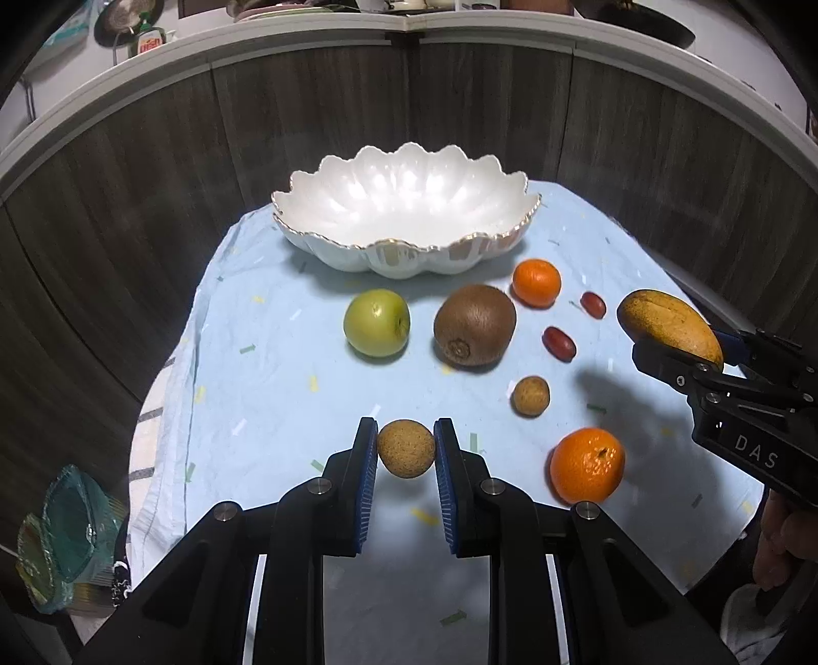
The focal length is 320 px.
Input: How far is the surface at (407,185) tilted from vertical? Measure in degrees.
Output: 47°
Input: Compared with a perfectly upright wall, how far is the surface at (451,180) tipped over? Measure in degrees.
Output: 35°
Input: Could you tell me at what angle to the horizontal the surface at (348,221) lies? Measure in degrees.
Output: 14°
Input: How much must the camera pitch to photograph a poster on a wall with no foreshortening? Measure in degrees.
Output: 48°
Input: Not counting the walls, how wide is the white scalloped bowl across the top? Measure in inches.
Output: 10.6 in
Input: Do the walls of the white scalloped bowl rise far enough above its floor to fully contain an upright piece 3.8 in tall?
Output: no
